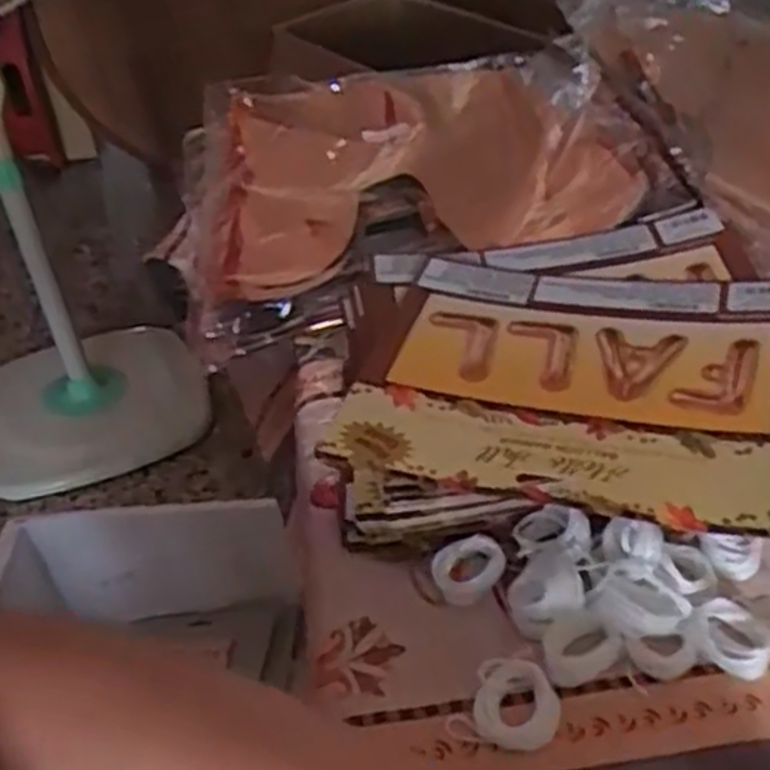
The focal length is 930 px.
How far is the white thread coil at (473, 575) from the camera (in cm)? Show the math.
Opposite edges: (434, 586), (502, 550)
Physical size ≈ 3.2 cm
Apparent size = √((502 − 434)² + (586 − 550)²) = 77 px
Depth = focal length × physical size / apparent size = 930 × 3.2 / 77 = 38.6 cm
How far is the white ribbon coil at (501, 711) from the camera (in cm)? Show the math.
Opposite edges: (515, 658), (515, 751)
Physical size ≈ 3.5 cm
Apparent size = 751 − 658 = 93 px
Depth = focal length × physical size / apparent size = 930 × 3.5 / 93 = 35.0 cm
